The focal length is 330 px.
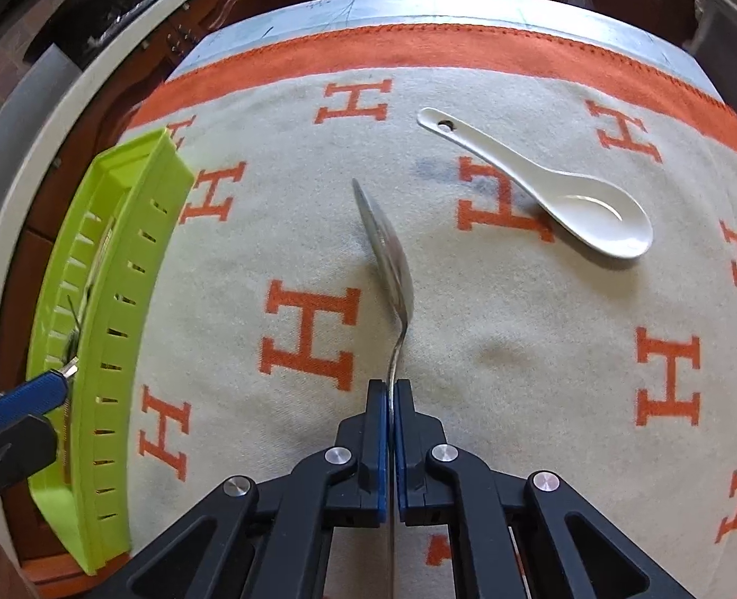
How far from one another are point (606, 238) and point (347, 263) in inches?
4.86

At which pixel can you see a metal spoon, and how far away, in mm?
(390,255), 142 mm

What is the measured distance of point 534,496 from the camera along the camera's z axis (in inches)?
2.25

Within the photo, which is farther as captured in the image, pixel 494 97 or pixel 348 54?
pixel 348 54

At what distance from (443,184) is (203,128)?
0.672 ft

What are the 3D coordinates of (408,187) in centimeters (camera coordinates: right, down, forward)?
(2.0, -5.6, 15.5)

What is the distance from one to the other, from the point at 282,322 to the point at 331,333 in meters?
0.03

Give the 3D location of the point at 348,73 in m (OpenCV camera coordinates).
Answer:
(-0.017, -0.164, 0.195)

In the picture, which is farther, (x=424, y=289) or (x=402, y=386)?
(x=424, y=289)

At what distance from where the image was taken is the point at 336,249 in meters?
0.15

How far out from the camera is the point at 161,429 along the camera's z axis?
15.1cm

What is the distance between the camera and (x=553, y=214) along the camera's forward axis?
127mm

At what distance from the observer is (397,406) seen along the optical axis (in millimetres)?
105

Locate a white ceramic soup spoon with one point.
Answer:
(573, 196)

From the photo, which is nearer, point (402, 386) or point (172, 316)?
point (402, 386)

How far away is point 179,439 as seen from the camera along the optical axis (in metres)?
0.15

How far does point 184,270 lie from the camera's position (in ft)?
0.58

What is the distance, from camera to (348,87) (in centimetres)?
18.9

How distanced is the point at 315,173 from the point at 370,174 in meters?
0.03
